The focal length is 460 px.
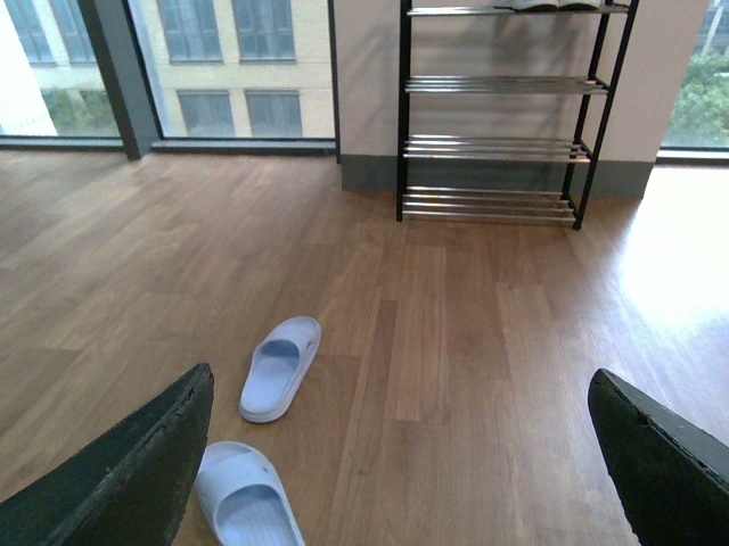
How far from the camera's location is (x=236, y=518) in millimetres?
539

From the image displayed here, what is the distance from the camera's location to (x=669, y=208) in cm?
138.3

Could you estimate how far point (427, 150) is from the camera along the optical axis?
4.441 ft

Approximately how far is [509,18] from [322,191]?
0.74 meters

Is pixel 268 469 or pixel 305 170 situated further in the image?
pixel 305 170

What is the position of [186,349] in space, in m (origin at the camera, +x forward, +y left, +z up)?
(0.861, 0.340, -0.136)

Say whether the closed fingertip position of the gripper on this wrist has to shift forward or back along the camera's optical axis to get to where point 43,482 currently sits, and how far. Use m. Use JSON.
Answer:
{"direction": "back", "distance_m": 0.038}

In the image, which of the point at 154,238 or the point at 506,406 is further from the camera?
the point at 154,238

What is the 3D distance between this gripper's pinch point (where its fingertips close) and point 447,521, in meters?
0.58

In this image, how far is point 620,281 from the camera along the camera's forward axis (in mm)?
1041

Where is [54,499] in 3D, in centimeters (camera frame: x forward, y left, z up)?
(6.1, 4.2, -3.0)

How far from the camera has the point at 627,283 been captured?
1031 mm

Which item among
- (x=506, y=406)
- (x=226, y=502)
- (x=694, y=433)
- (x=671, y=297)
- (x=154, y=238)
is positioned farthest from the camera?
(x=154, y=238)

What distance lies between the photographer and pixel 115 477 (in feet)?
0.22

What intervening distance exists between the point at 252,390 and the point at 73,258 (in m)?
0.74

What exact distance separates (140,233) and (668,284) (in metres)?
1.36

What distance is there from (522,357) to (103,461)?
0.84m

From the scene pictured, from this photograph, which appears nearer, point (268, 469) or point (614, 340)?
point (268, 469)

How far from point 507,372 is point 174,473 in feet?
2.57

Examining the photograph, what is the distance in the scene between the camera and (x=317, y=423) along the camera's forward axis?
716mm

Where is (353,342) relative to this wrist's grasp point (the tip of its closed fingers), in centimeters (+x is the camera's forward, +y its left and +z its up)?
(76.6, 2.9, -10.1)

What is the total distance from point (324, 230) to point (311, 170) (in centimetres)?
51.0

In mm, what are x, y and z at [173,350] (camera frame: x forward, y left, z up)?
(859, 364, -138)

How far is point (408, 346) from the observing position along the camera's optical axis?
0.86m

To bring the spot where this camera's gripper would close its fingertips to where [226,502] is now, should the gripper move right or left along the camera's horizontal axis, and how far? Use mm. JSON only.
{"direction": "left", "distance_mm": 177}

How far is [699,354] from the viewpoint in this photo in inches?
32.67

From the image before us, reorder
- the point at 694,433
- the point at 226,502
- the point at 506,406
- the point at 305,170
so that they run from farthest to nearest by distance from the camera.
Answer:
the point at 305,170 → the point at 506,406 → the point at 226,502 → the point at 694,433
